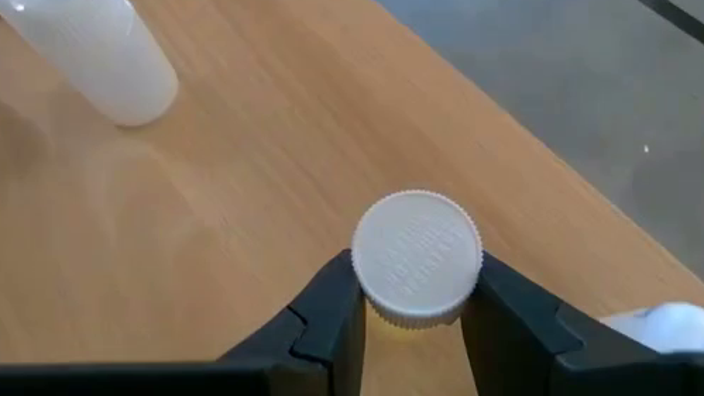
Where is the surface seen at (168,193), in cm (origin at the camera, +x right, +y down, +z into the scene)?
(-6.8, -0.2, 17.2)

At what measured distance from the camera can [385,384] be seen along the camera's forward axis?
0.481 ft

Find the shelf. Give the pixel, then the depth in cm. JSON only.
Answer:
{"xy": [193, 258], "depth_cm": 16.3}

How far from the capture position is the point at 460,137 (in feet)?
0.58

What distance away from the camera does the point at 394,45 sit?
0.19 meters

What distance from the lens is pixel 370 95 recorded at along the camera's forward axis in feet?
0.60

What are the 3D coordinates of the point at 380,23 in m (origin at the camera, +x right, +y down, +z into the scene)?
(0.012, -0.076, 0.196)

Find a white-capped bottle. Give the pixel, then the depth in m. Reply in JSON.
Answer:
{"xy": [415, 257], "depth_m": 0.089}

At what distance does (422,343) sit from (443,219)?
0.07 m

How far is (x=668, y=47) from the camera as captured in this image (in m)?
1.34

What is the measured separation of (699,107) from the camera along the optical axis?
4.142 feet

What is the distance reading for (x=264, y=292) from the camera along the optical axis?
6.23 inches

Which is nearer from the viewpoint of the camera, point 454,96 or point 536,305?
point 536,305

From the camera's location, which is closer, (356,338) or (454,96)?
(356,338)

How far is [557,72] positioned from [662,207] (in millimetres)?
478

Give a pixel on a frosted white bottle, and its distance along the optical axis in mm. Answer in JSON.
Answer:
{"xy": [78, 30], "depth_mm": 138}

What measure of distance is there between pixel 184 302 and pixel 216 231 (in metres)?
0.03

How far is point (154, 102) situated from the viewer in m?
0.18

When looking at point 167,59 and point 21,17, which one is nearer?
point 21,17

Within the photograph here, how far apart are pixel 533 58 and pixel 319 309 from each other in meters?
1.46
